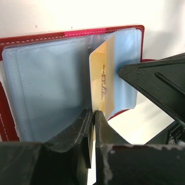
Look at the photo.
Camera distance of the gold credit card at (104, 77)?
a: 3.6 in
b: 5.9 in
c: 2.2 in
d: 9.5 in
b
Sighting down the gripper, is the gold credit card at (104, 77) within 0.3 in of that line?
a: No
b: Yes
a
